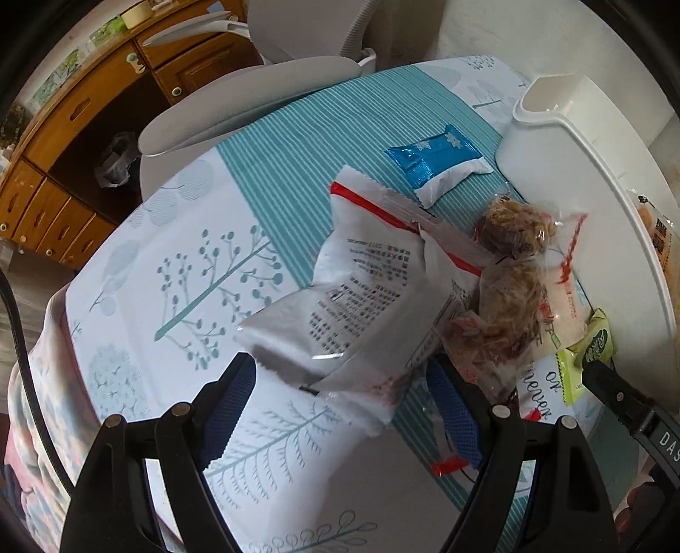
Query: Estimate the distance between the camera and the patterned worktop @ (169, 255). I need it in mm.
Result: 160 mm.
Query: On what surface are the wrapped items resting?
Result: A table with a plant-patterned covering
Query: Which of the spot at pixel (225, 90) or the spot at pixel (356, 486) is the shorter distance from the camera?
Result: The spot at pixel (356, 486).
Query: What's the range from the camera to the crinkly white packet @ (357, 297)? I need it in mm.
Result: 105 mm.
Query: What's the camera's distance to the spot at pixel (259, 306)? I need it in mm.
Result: 152 mm.
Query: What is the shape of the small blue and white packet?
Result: It is roughly rectangular and puffed like a pillow.
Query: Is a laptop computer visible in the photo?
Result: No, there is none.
